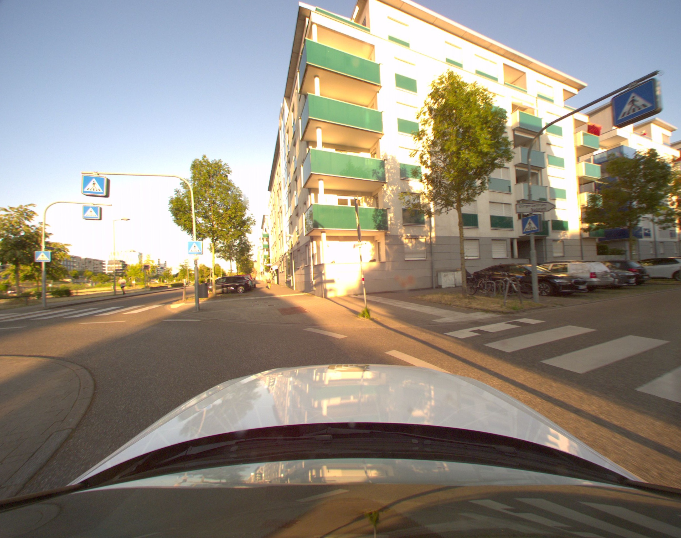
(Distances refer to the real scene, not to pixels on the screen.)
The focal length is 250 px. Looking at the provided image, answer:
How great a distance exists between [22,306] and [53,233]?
19.5 feet

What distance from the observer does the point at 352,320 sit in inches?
296

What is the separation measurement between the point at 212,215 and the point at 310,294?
25.7 feet

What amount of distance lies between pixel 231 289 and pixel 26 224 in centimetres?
1326

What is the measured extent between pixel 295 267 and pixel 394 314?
1485 cm

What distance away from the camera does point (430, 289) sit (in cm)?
1566

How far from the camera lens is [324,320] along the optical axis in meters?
7.72

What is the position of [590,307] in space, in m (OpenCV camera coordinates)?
(7.87, 1.27, 8.18)

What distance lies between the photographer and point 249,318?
8.83m

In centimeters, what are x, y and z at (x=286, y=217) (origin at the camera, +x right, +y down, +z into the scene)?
(-611, -515, 2651)

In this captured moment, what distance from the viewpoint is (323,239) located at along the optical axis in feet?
44.5

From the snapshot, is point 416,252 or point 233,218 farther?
point 233,218

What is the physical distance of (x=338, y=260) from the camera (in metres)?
15.4

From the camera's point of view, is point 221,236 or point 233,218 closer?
point 221,236

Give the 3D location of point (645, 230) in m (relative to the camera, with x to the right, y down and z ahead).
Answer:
(34.00, -4.17, 28.81)

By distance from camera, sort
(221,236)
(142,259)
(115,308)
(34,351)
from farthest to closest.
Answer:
(142,259) > (221,236) > (115,308) > (34,351)

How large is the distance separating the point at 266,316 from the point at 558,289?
11816 millimetres

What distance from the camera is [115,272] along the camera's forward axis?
80.0 feet

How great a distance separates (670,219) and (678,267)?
799 cm

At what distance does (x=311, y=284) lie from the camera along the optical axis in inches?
625

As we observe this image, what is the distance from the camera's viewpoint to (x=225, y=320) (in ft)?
28.9

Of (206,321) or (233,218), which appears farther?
(233,218)

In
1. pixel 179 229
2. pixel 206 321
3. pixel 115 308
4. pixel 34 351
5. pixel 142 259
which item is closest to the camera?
pixel 34 351
